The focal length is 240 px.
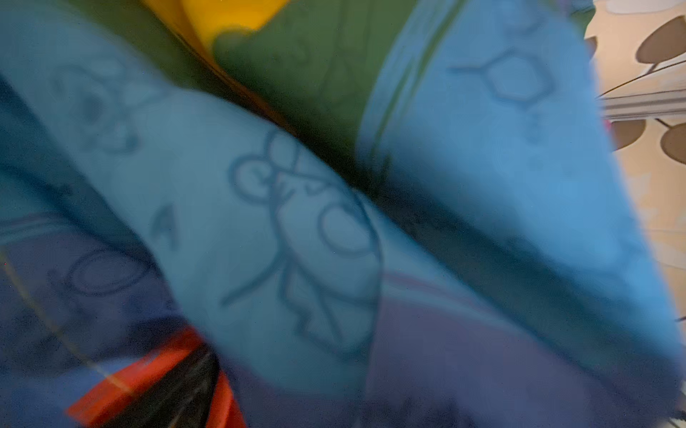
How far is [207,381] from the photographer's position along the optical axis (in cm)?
8.3

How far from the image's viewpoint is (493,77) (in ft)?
0.167

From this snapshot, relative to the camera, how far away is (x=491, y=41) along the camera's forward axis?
0.167ft

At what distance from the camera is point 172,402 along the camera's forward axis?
66mm

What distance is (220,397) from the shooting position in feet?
0.290

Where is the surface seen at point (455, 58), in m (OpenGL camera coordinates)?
(0.024, 0.031, -0.052)

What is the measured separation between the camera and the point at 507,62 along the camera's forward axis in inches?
2.00

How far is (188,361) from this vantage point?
3.01 inches

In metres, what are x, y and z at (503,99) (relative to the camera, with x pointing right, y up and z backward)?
(0.034, 0.023, -0.051)

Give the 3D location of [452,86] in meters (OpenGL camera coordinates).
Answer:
(0.024, 0.026, -0.052)

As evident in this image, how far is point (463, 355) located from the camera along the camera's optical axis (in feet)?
0.193

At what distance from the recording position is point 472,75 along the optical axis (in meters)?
0.051
